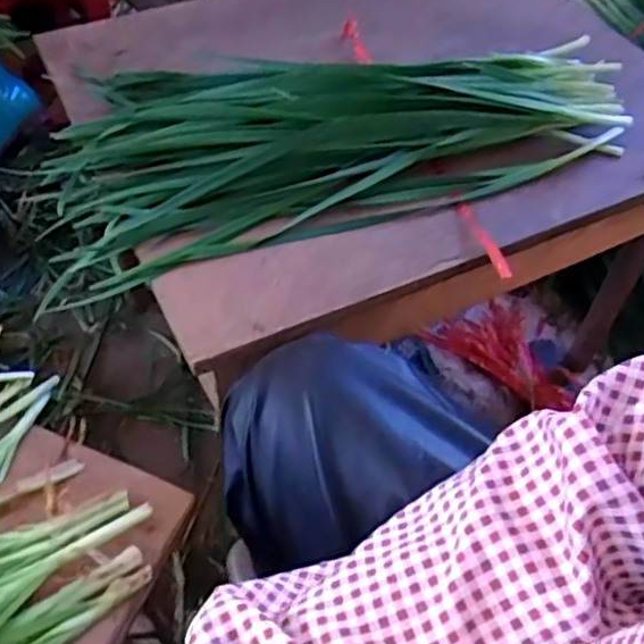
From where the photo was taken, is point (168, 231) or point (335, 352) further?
point (168, 231)

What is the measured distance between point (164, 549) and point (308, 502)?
103 mm

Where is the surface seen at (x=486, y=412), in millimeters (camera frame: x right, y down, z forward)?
(218, 120, 950)

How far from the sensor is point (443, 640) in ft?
1.01

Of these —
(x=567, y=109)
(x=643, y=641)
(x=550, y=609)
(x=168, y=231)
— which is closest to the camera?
(x=643, y=641)

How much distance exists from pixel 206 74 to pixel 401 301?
0.956 feet

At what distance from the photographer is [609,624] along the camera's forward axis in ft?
1.00

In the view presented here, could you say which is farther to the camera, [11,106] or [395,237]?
[11,106]

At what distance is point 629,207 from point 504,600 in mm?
449

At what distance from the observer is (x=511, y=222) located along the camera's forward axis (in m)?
0.60

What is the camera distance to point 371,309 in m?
0.57

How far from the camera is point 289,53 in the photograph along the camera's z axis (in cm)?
74.5

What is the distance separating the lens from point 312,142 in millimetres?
605

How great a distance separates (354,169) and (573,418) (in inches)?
13.78

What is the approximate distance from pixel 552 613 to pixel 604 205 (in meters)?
0.42

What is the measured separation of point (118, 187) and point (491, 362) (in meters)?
0.58

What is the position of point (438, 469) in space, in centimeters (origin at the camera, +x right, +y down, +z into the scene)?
(7.0, 8.8, 42.8)

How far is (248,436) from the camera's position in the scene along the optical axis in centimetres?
47.2

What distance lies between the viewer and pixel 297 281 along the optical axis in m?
0.56

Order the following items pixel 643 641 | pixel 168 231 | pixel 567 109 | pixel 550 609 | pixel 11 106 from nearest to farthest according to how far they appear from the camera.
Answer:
1. pixel 643 641
2. pixel 550 609
3. pixel 168 231
4. pixel 567 109
5. pixel 11 106

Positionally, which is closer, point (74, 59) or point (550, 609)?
point (550, 609)

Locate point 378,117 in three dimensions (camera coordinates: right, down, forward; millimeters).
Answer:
(49, -175, 613)

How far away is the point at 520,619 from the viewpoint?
11.99 inches
